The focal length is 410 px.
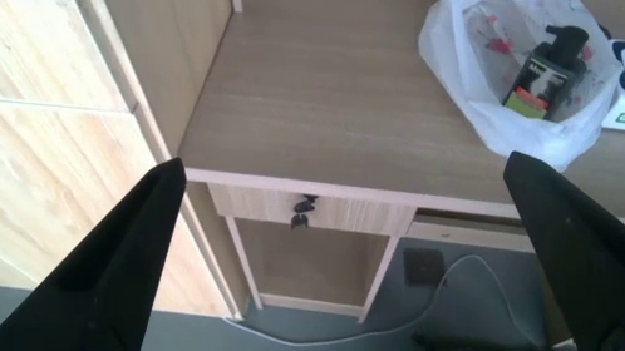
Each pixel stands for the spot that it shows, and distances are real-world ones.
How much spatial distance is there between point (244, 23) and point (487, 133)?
404 millimetres

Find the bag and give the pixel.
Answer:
[493,85]

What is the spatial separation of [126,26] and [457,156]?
15.12 inches

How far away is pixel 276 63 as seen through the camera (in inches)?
23.90

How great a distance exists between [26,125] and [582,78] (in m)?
0.609

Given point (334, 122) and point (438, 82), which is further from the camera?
point (438, 82)

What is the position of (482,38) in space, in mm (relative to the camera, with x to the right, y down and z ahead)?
(255, -206, 643)

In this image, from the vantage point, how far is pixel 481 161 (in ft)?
1.683

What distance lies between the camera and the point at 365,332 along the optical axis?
1038 mm

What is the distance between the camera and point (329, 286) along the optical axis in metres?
0.996

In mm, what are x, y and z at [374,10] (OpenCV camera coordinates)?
(100, -265, 688)

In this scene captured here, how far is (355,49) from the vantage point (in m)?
0.630

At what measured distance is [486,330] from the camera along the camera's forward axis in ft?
3.428

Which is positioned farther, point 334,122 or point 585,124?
point 334,122

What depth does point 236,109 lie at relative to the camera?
55.2 cm

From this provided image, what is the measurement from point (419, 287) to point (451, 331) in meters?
0.129

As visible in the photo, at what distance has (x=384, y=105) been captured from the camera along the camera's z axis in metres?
0.564
